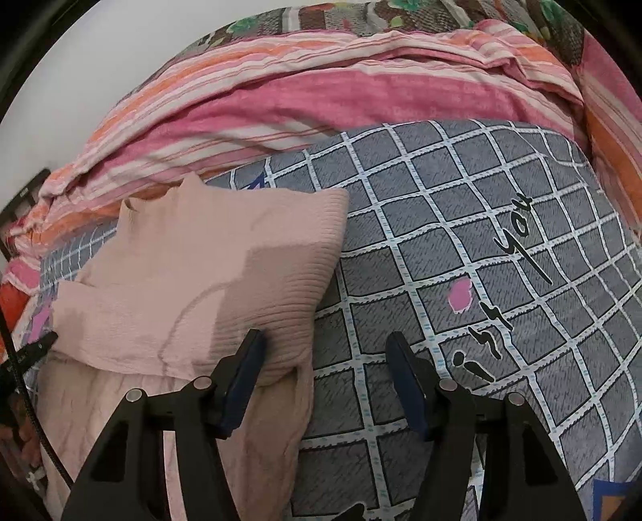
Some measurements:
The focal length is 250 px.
the garment located at 201,289 to the sheet located at 441,241 dist:
17.1 cm
lens-to-spot at 252,457 distance:
8.3 cm
the spot at 438,275 camera distance:
14.5 cm
range to the garment located at 201,289:
15.9 cm
depth offset the spot at 203,272 relative to the spot at 297,262:
3.3 cm
